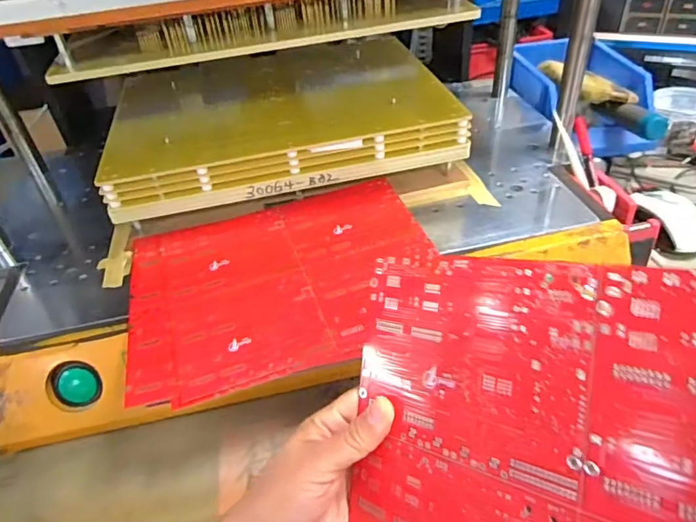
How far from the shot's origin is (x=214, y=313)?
46.7 cm

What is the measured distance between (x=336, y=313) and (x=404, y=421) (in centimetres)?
18.3

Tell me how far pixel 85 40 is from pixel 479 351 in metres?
0.432

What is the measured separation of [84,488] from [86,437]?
5.2 centimetres

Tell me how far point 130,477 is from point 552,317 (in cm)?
38.5

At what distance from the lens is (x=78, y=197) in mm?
746

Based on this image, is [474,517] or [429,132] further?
[429,132]

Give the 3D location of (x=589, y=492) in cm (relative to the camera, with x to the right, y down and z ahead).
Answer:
(10.1, 9.6, 21.3)

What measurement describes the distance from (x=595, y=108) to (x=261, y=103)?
0.489 meters

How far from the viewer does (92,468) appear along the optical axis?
1.481 feet

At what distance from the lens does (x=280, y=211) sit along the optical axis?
22.38 inches

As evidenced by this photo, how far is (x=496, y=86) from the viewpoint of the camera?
30.76 inches

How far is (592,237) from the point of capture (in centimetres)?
52.1

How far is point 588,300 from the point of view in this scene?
22.0 centimetres

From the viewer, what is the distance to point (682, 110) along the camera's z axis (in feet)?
2.604

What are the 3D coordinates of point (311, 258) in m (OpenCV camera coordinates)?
(-0.036, -0.003, 0.508)

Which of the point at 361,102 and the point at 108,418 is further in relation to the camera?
the point at 361,102

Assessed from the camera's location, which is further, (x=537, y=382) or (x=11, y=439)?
(x=11, y=439)

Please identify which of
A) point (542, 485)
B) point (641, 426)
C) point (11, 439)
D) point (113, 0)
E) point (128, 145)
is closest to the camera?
point (641, 426)

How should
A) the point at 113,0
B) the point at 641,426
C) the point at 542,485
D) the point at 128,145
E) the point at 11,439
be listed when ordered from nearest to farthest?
the point at 641,426, the point at 542,485, the point at 113,0, the point at 11,439, the point at 128,145

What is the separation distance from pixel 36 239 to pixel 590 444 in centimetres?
74.6

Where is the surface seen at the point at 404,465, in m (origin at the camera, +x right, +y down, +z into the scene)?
(0.031, 0.113, 0.281)

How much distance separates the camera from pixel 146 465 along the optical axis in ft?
1.470
